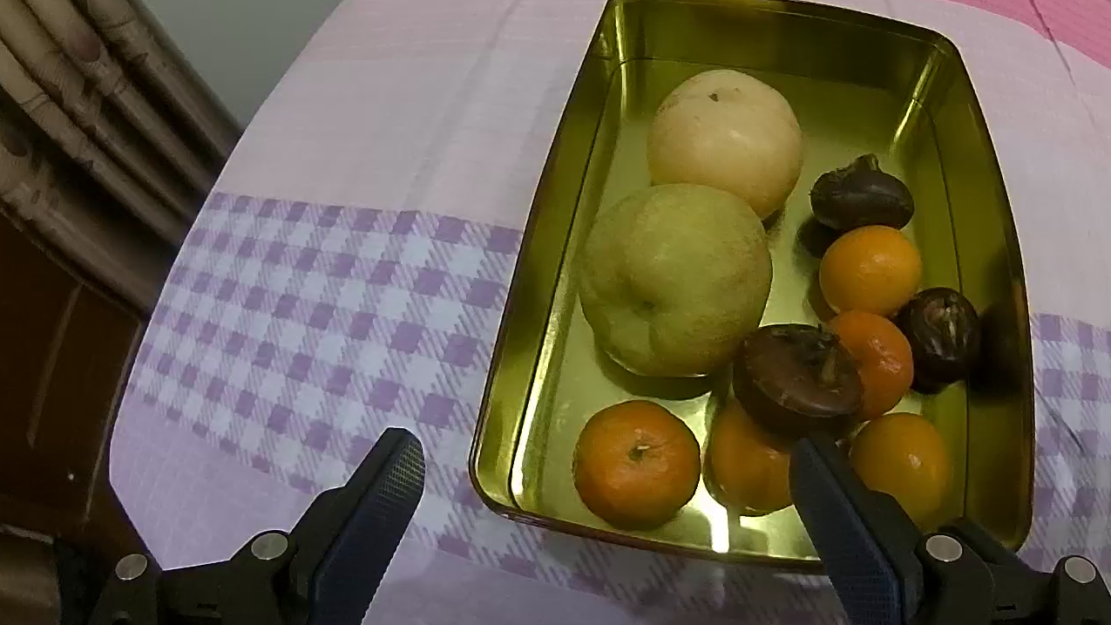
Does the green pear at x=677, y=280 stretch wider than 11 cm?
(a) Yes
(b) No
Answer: b
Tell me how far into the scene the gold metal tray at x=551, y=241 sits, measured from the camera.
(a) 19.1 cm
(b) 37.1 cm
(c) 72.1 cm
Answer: a
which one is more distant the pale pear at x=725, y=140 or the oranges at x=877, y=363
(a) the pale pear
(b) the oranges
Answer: a
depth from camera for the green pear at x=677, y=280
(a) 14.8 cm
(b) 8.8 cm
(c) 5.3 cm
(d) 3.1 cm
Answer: a
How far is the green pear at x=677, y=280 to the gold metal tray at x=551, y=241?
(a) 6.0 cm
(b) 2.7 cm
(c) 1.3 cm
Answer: a
